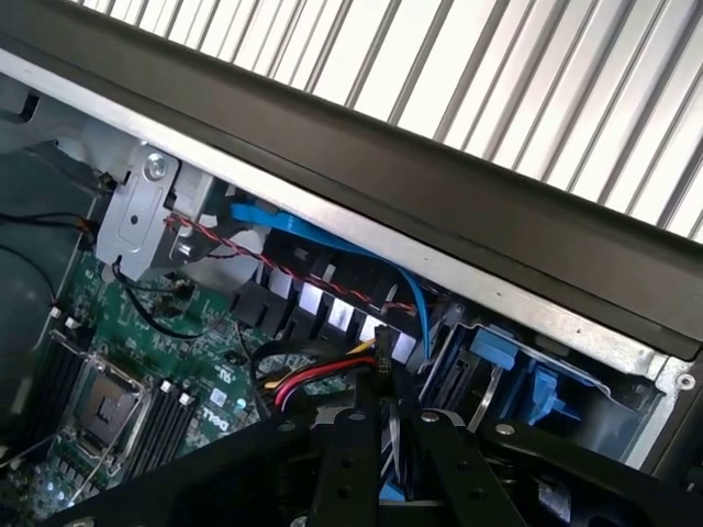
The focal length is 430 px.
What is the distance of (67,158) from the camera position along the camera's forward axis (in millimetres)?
304

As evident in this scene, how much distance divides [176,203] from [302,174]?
0.461ft

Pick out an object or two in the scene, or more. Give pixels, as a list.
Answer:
- disk (390, 485)

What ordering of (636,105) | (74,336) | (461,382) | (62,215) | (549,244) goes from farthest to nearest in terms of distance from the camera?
(74,336), (62,215), (636,105), (461,382), (549,244)

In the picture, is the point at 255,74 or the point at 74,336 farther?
the point at 74,336

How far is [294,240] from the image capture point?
25.0cm

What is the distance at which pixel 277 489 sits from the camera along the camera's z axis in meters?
0.10

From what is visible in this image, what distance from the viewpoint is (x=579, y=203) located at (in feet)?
0.48

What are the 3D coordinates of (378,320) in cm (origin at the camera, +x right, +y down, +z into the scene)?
(1.5, 2.8, 23.5)

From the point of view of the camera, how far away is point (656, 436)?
0.14m

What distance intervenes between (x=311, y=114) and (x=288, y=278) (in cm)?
10.7

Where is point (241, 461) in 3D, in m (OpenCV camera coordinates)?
(-0.022, 0.040, 0.088)

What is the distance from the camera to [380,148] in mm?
164

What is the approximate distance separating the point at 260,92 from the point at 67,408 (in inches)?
15.00

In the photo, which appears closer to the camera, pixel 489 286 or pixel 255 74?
pixel 489 286

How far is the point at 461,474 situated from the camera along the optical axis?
0.263 ft

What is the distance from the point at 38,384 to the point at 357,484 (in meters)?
0.46

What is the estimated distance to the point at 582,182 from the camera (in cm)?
30.5
